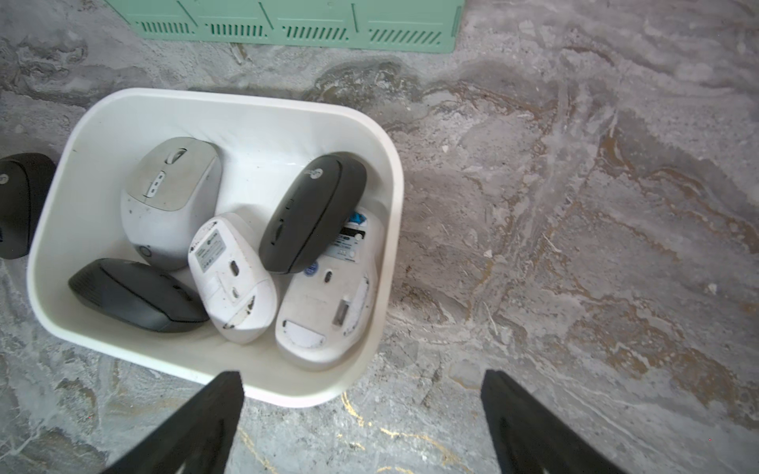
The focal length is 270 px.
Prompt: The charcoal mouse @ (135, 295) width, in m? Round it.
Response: 0.04 m

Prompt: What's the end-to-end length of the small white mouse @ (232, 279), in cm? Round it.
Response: 9 cm

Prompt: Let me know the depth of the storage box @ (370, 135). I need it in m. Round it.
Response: 0.16 m

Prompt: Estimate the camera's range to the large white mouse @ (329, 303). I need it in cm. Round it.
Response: 17 cm

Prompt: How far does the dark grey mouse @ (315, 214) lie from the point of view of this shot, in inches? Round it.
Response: 7 in

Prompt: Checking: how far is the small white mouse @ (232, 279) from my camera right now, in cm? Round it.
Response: 19 cm

